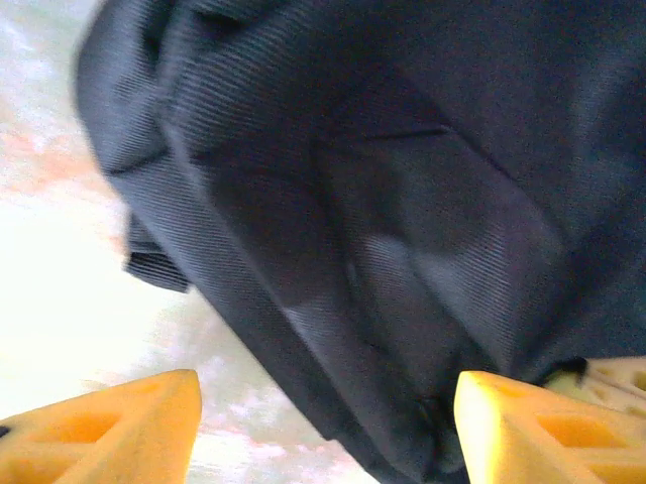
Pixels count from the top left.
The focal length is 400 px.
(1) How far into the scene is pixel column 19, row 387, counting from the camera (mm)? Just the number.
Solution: 142
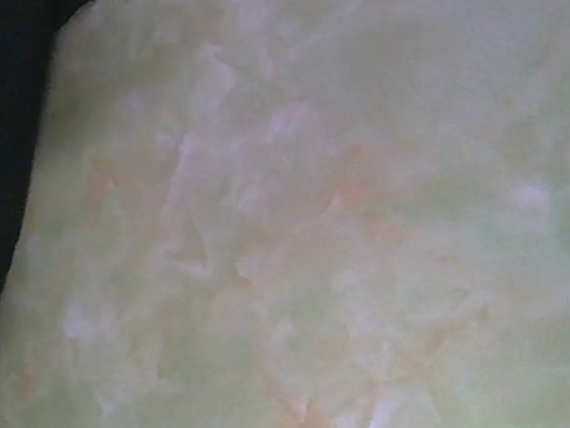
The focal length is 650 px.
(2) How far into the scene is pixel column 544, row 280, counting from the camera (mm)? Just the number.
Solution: 159
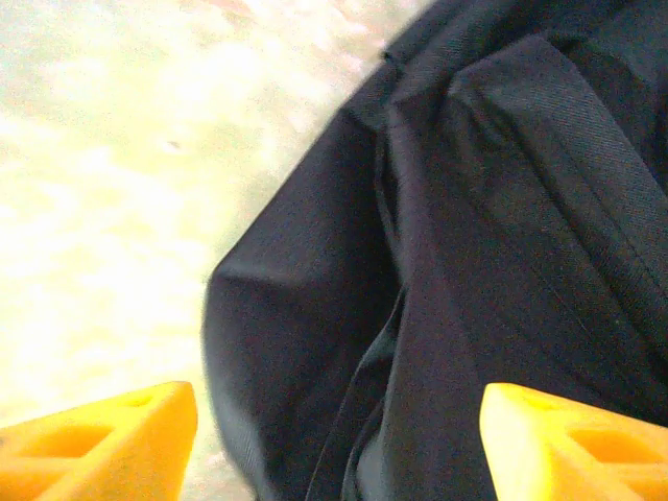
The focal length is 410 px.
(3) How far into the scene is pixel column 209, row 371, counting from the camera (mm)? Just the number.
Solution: 165
